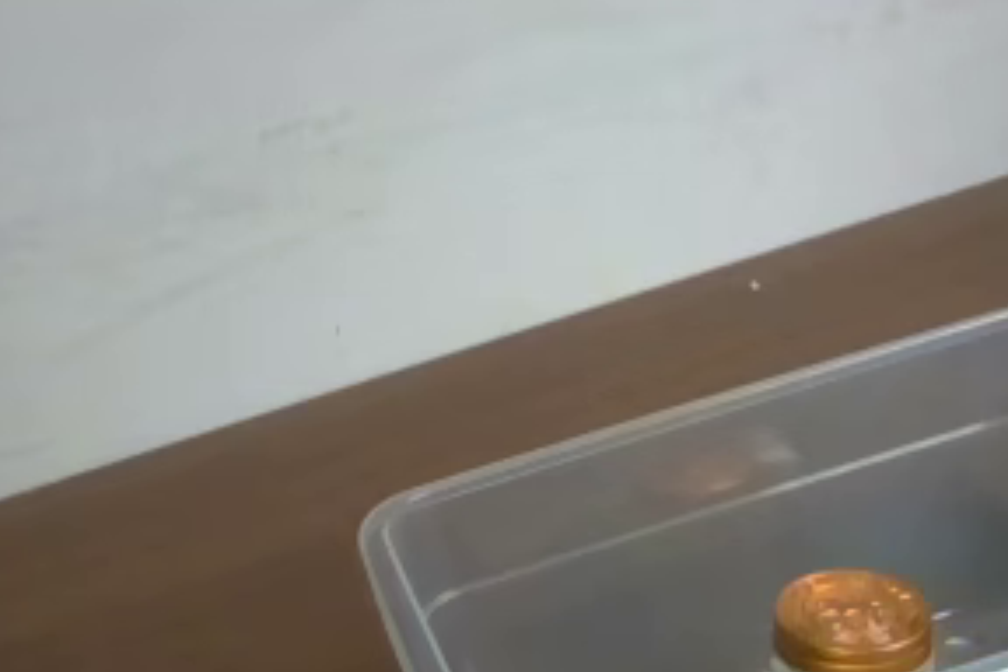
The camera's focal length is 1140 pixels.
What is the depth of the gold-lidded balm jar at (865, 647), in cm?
27.6
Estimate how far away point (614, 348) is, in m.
0.613
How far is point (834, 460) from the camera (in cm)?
31.6
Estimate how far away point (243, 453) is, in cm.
59.8
